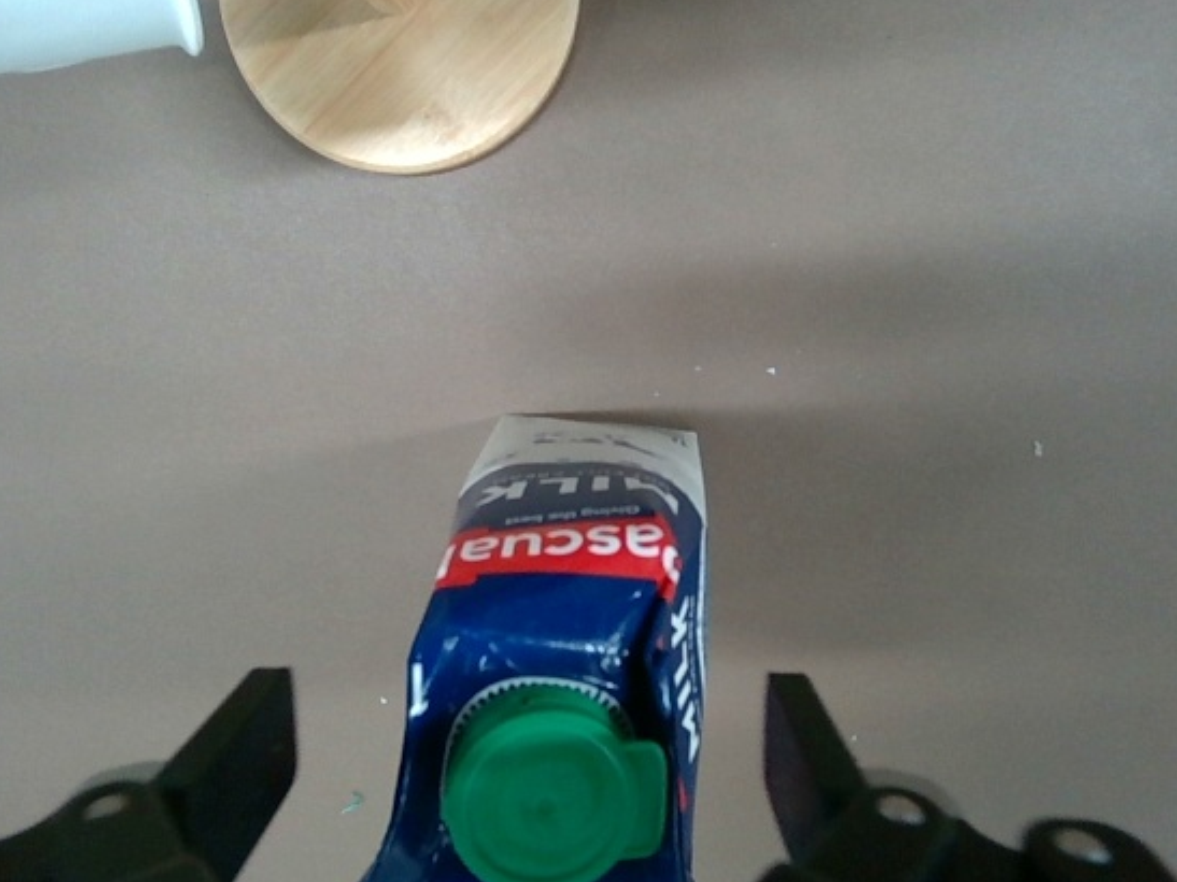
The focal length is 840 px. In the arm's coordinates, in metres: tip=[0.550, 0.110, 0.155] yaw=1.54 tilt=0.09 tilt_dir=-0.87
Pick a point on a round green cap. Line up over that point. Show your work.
Round green cap: pixel (554, 799)
Where the gripper would land: (529, 724)
Gap right in the picture ≈ 0.009 m
Gap up in the picture ≈ 0.009 m, after correcting for the viewing angle (in raw pixels, the point is below the landing spot)
Picture right, in the arm's axes = (cos(yaw), sin(yaw)) = (cos(1.54), sin(1.54)) = (0.031, 1.000)
Picture up, in the arm's axes = (-sin(yaw), cos(yaw)) = (-1.000, 0.031)
Move = gap right × picture right + gap up × picture up = 0.009 × (0.031, 1.000) + 0.009 × (-1.000, 0.031) = (-0.009, 0.009) m
New position = tip + move = (0.550, 0.110) + (-0.009, 0.009) = (0.541, 0.119) m
Distance to move = √((-0.009)² + 0.009²) = 0.013 m
Already lined up (within 0.02 m)? 0.013 < 0.02, so yes
